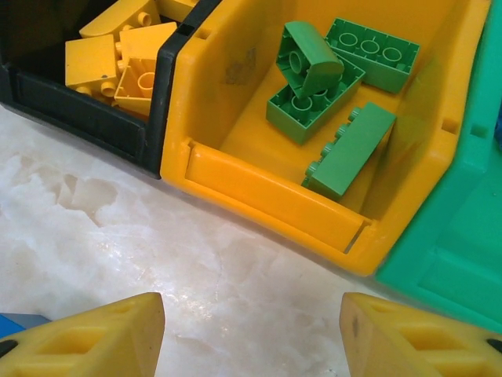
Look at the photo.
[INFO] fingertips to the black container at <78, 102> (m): left by 0.10, up by 0.04, forward by 0.11
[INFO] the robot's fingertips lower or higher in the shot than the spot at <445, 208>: lower
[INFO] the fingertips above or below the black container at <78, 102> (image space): below
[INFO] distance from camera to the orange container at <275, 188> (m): 0.15
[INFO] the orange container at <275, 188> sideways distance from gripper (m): right by 0.01
